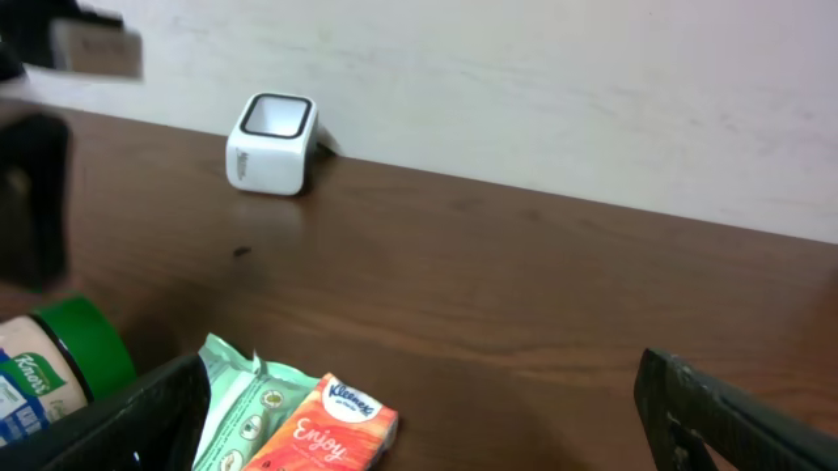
To face the small orange tissue packet head-on, the arm should shift in its camera frame down.
Looking down the gripper's axis, the fingertips are behind the green-and-white package by 109 mm.
To center on the green-lidded plastic jar, the arm must translate left.
With respect to the fingers, the green-and-white package is located on the left.
Measured along the approach axis, the fingertips are short of the small orange tissue packet by 85 mm.
